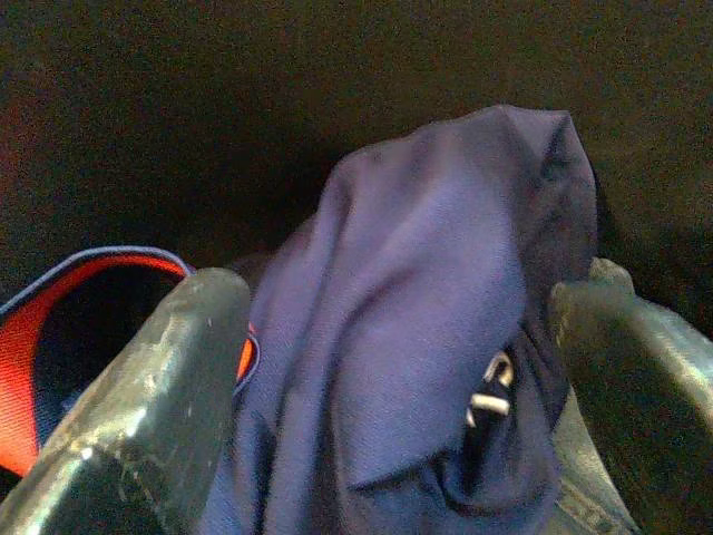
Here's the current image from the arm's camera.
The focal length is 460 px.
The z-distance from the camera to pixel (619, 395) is 7.6 centimeters.
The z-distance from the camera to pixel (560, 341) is 9.5 centimeters.
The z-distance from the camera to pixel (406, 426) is 10.4 centimeters.
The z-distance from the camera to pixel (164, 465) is 6.0 centimeters.
